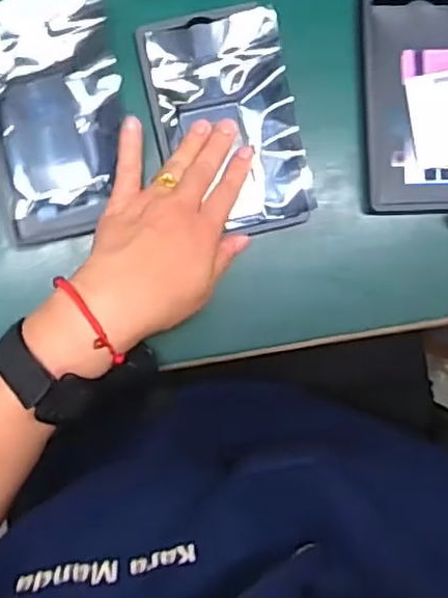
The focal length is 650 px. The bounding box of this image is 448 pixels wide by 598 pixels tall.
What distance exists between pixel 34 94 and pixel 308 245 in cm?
22.2

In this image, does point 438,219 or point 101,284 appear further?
point 438,219

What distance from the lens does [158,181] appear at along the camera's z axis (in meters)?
0.423

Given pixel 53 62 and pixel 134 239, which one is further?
pixel 53 62

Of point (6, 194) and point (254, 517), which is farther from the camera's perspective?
point (6, 194)

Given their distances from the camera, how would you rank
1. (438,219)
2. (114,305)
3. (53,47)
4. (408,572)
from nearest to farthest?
(408,572)
(114,305)
(53,47)
(438,219)

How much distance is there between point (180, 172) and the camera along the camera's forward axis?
0.429 metres

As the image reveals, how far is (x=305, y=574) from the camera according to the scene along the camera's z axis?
269 millimetres

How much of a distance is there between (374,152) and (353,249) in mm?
73

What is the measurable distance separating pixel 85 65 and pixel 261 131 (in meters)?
0.132

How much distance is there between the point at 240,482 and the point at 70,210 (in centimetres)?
23.0

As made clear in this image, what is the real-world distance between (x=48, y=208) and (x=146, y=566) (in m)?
0.262

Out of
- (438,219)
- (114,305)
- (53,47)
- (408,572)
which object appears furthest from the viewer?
(438,219)

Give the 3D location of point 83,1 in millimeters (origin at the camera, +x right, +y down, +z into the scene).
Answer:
(-96, -204, 427)

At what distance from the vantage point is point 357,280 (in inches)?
19.26

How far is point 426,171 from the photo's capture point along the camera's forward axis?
1.575ft

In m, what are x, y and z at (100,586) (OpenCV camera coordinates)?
(-0.050, 0.113, 0.271)

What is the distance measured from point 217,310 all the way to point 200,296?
0.053m

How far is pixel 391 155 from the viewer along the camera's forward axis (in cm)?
47.1

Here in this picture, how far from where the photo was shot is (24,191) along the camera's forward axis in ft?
1.473

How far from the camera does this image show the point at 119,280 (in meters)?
0.383

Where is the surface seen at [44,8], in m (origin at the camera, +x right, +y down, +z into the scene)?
(-0.124, -0.199, 0.428)

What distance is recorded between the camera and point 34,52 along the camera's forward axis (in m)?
0.437
